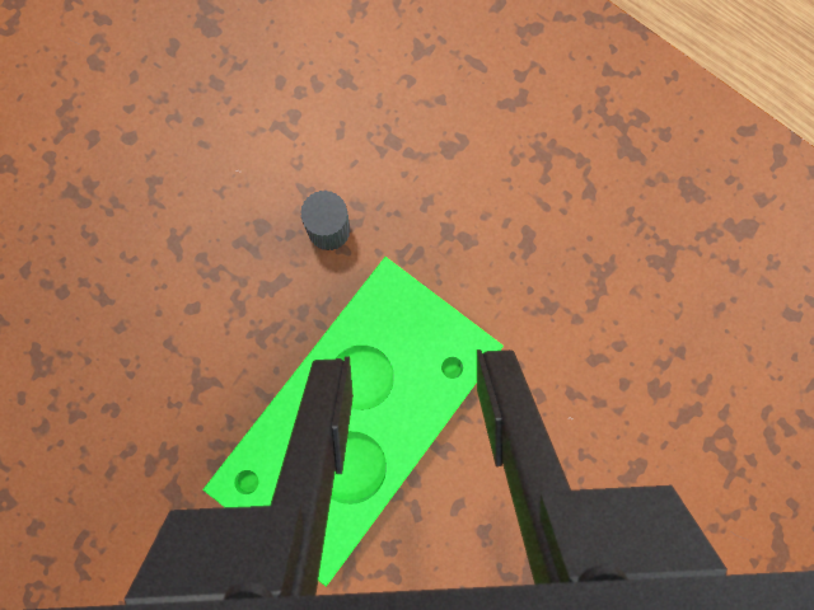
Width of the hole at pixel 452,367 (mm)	9
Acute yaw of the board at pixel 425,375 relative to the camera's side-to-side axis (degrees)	53
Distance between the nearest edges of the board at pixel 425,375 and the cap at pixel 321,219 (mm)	19
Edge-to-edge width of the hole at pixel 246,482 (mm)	9
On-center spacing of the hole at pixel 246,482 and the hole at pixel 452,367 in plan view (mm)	91
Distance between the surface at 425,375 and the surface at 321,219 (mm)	74
